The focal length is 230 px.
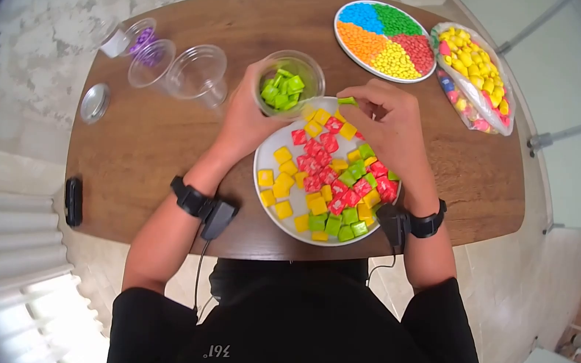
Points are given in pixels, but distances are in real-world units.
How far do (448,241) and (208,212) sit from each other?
37.1 cm

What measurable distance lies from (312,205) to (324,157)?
0.246 feet

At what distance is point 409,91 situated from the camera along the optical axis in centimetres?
37.3

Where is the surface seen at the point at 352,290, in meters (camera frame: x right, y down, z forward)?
(0.148, 0.264, 0.490)

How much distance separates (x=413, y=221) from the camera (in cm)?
27.2

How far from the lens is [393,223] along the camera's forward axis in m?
0.283

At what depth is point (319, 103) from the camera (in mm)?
346

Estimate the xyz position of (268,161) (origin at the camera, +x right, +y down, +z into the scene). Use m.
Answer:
(-0.034, -0.030, 0.346)

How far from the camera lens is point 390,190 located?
1.061ft

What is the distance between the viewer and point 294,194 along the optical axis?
0.339m

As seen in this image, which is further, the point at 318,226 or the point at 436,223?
the point at 318,226

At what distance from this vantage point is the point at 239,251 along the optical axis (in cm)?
55.6

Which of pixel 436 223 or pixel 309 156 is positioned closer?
pixel 436 223

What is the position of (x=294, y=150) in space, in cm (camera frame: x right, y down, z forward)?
(0.6, -4.8, 34.4)

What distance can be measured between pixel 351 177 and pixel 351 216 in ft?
0.187

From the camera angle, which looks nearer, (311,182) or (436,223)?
(436,223)

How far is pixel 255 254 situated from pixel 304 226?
0.273 meters

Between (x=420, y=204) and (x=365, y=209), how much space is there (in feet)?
0.302

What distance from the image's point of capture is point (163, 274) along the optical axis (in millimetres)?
293

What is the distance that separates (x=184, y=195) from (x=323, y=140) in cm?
22.3

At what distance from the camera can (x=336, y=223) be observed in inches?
12.86
